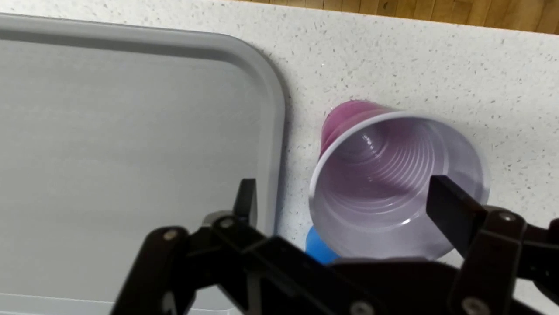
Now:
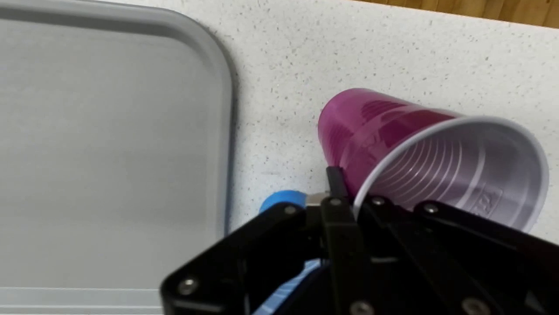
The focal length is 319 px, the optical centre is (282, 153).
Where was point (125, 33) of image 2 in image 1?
[181, 57]
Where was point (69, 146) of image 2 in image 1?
[123, 166]
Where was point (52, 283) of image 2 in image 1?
[101, 297]
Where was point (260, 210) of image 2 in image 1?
[307, 235]
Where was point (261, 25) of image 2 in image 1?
[316, 47]
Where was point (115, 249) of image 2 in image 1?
hidden
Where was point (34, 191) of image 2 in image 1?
[89, 209]
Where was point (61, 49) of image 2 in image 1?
[120, 73]
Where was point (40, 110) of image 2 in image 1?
[98, 131]
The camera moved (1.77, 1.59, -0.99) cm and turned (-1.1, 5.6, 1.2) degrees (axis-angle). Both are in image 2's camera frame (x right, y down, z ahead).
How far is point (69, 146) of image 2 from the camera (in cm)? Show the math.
Same point in image 1: (123, 166)
Lens distortion: small
Corrected for the turn = (123, 166) rotated by (1.1, -5.6, -1.2) degrees = (82, 164)
Disparity in y = 164 - 146 = 18 px
Pixels from centre = 164 - 153 = 11 px
Depth = (focal length * move down - pixels from centre * move ahead) / disparity = (319 * 1.59 - 11 * (-0.99)) / 18 = (507.21 - (-10.89)) / 18 = 518.1 / 18 = 28.8 cm
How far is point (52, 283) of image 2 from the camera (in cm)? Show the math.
Same point in image 1: (101, 297)
Lens distortion: small
Corrected for the turn = (101, 297) rotated by (1.1, -5.6, -1.2) degrees = (62, 303)
Disparity in y = 303 - 283 = 20 px
Pixels from centre = 303 - 153 = 150 px
Depth = (focal length * move down - pixels from centre * move ahead) / disparity = (319 * 1.59 - 150 * (-0.99)) / 20 = (507.21 - (-148.5)) / 20 = 655.71 / 20 = 32.8 cm
